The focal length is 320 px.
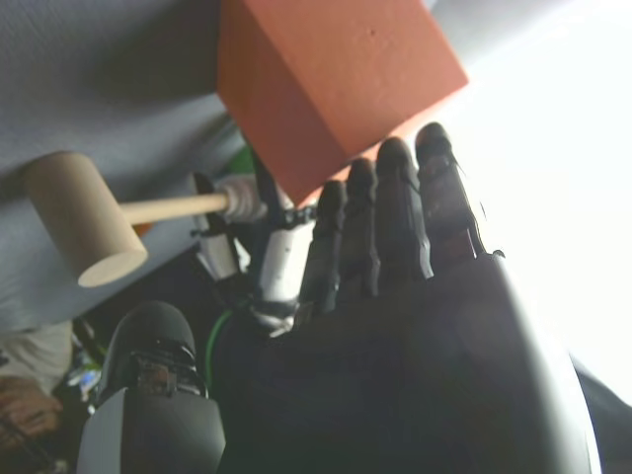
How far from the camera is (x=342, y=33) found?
157mm

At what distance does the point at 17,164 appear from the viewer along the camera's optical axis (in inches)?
6.63

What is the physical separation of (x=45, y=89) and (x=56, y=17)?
3.8 centimetres

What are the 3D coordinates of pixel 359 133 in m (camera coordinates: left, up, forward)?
(-0.010, 0.056, 0.153)

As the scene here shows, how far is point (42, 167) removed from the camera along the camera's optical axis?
0.585ft

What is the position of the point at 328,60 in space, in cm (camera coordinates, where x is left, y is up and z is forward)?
(0.5, 9.0, 15.3)

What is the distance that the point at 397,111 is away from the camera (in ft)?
0.537

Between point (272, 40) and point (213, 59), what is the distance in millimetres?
74

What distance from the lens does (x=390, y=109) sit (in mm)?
162

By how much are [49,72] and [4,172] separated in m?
0.073

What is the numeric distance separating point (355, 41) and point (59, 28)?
0.402 ft

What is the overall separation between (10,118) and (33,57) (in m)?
0.036

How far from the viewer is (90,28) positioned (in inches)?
5.00

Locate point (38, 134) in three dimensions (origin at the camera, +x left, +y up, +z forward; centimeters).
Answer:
(15.1, 5.9, 16.0)

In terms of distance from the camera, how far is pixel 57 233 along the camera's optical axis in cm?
17.7

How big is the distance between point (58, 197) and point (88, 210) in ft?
0.056

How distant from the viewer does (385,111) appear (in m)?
0.161

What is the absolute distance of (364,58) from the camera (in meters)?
0.160
